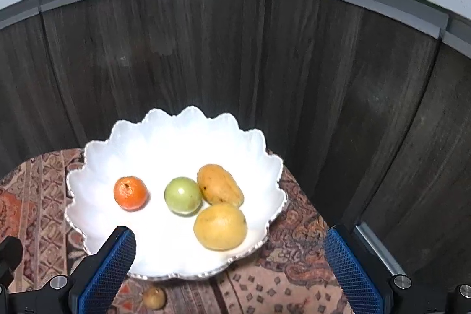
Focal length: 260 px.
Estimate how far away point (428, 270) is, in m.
0.26
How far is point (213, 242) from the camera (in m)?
0.27
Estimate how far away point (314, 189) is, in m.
0.49
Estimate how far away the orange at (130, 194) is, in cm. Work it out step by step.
Physical size ≈ 4.7 cm
Edge pixels: (122, 177), (138, 209)
Apparent size = √((138 − 122)² + (209 − 177)²) = 36 px
Depth = focal length × physical size / apparent size = 260 × 4.7 / 36 = 33.9 cm
